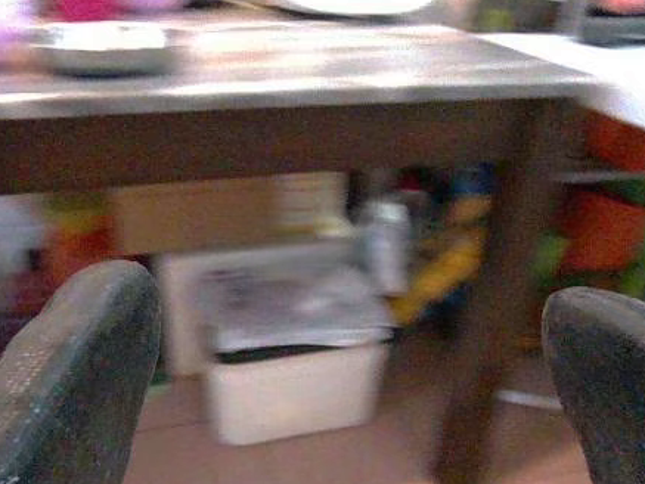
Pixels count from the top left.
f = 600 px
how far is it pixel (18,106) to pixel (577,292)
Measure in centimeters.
49.3 centimeters

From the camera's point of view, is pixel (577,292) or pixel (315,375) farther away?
Pixel (315,375)

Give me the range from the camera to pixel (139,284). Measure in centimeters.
9.1 centimeters

